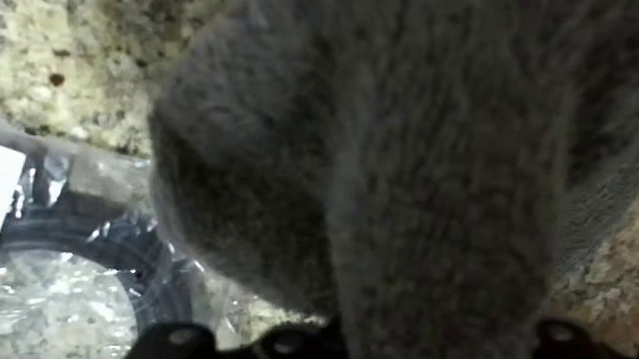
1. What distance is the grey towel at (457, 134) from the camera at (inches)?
4.8 in
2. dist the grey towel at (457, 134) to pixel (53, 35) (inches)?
7.6 in
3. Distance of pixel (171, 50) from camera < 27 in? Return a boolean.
True
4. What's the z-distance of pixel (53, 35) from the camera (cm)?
26.5 cm
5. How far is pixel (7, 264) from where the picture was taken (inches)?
10.7 in
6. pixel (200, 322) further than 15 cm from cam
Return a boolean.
True
